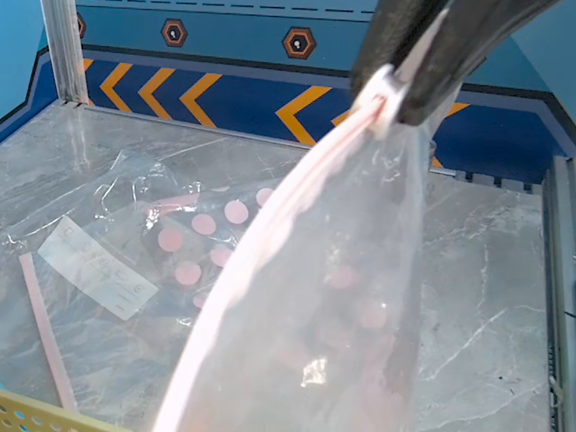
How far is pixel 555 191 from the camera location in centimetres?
71.2

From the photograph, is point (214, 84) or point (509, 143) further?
point (214, 84)

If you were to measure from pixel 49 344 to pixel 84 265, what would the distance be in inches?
4.26

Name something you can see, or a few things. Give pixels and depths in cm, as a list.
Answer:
- white slider [380,85]: 13.7 cm

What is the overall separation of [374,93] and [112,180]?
565 mm

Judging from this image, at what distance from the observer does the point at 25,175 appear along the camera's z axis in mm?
663

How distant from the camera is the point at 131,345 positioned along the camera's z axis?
46.8 cm

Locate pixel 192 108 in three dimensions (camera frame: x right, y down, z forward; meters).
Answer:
(-0.165, -0.175, 0.878)

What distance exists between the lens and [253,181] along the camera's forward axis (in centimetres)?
69.2

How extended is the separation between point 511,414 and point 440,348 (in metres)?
0.065

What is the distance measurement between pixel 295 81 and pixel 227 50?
0.370ft

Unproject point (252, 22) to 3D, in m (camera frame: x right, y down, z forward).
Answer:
(-0.057, -0.266, 0.772)

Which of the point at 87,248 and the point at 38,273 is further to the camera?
the point at 87,248

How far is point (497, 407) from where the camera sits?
48.2 centimetres

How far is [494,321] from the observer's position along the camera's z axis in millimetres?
553

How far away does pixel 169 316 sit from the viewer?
0.502 meters

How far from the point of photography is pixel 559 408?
1.621ft

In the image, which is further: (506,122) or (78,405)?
(506,122)
